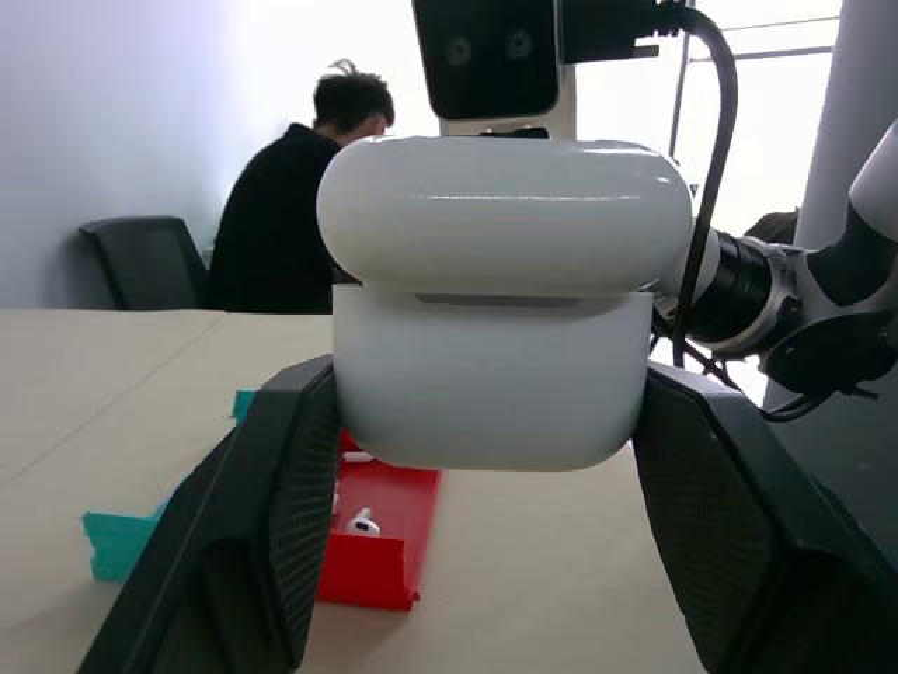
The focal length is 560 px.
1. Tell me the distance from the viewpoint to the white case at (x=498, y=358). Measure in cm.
about 8.3 centimeters
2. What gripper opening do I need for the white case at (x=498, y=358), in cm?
about 5.0 centimeters
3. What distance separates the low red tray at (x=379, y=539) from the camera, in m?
about 0.235 meters
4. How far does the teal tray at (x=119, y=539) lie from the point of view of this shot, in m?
about 0.261 meters
